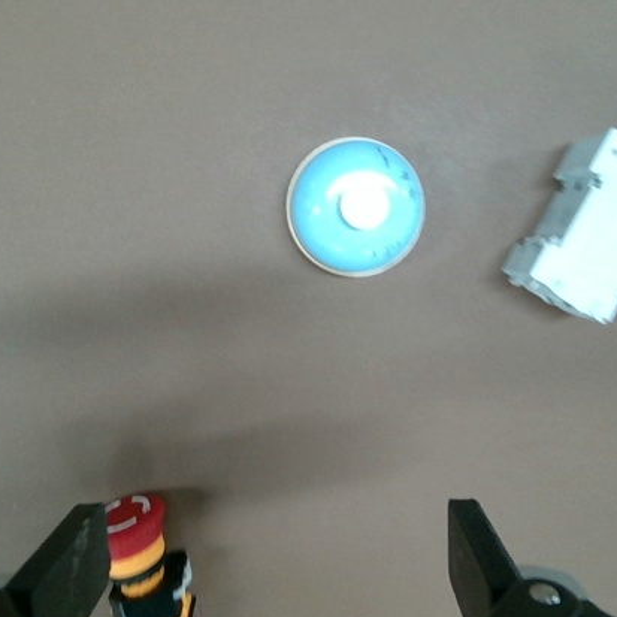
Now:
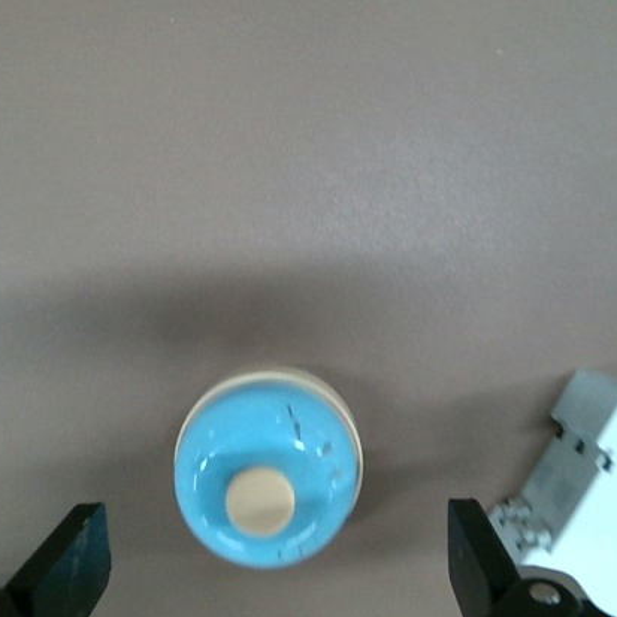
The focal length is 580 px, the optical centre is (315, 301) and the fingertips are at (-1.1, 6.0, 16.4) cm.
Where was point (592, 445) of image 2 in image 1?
[585, 176]
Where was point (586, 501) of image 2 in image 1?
[581, 210]
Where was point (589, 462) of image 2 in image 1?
[583, 189]
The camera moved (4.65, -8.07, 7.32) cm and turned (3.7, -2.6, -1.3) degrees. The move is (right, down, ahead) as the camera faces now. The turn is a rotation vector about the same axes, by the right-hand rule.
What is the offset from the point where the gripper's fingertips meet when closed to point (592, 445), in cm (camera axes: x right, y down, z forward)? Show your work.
Match in image 1: (585, 176)
Lens distortion: small
With the camera's turn undone = (585, 176) rotated by (-3.7, 2.6, 1.3) degrees = (617, 219)
Parallax in y = 219 - 445 = -226 px
Pixels from centre = 219 - 301 = -82 px
Depth = (focal length · move down - pixels from centre · move ahead) / parallax = (580 · (-8.07) - (-82) · 7.32) / (-226) = (-4680.6 - (-600.24)) / (-226) = -4080.36 / (-226) = 18.1 cm
Right of the camera = (x - centre x) · depth / focal length = (592 - 315) · 18.1 / 580 = 8.6 cm
Down from the camera = (y - centre y) · depth / focal length = (445 - 301) · 18.1 / 580 = 4.5 cm
Offset = (right, down, depth) - fingertips = (8.6, 4.5, 18.1) - (-1.1, 6.0, 16.4) = (9.7, -1.5, 1.7) cm
If I closed now, would that point be between the fingertips? no
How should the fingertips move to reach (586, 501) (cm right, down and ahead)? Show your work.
Match in image 1: (581, 210)
Lens distortion: small
With the camera's turn undone = (581, 210) rotated by (-3.7, 2.6, 1.3) degrees = (613, 253)
Parallax in y = 253 - 501 = -248 px
Pixels from centre = 253 - 301 = -48 px
Depth = (focal length · move down - pixels from centre · move ahead) / parallax = (580 · (-8.07) - (-48) · 7.32) / (-248) = (-4680.6 - (-351.36)) / (-248) = -4329.24 / (-248) = 17.5 cm
Right of the camera = (x - centre x) · depth / focal length = (586 - 315) · 17.5 / 580 = 8.2 cm
Down from the camera = (y - centre y) · depth / focal length = (501 - 301) · 17.5 / 580 = 6.0 cm
Offset = (right, down, depth) - fingertips = (8.2, 6.0, 17.5) - (-1.1, 6.0, 16.4) = (9.3, 0.0, 1.1) cm
If I closed now, would that point be between the fingertips? no
